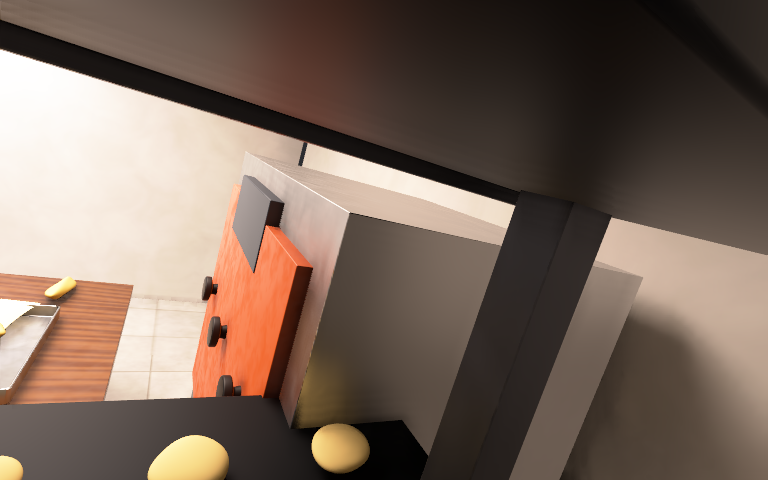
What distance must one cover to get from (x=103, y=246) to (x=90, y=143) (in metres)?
0.881

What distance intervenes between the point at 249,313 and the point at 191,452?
0.342 m

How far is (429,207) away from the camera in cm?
112.3

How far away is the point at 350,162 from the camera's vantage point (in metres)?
2.632

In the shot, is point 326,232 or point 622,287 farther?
point 622,287

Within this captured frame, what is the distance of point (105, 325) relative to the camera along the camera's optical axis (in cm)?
167.7

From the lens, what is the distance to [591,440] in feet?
3.290

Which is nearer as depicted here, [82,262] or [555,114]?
[555,114]

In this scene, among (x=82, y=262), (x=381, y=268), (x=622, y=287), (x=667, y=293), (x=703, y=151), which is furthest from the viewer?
(x=82, y=262)

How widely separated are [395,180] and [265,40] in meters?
2.009

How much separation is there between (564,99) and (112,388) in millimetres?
3095

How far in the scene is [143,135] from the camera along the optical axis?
10.874 ft

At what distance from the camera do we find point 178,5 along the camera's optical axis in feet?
0.263

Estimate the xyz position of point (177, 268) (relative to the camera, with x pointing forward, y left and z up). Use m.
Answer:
(3.733, 1.985, -0.274)

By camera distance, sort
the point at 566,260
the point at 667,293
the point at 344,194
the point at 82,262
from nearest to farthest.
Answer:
the point at 566,260 < the point at 344,194 < the point at 667,293 < the point at 82,262

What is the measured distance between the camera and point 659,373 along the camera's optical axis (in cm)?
89.8

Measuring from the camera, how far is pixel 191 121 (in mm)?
3444

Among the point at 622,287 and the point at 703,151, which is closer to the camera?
the point at 703,151

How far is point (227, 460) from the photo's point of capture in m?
0.433

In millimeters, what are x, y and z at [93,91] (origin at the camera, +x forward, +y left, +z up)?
(3085, 2308, 1180)

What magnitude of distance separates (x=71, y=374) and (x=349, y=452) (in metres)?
1.355

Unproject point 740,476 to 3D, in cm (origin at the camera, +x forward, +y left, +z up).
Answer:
(75.5, -69.3, -46.0)

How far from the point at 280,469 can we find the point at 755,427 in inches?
35.04
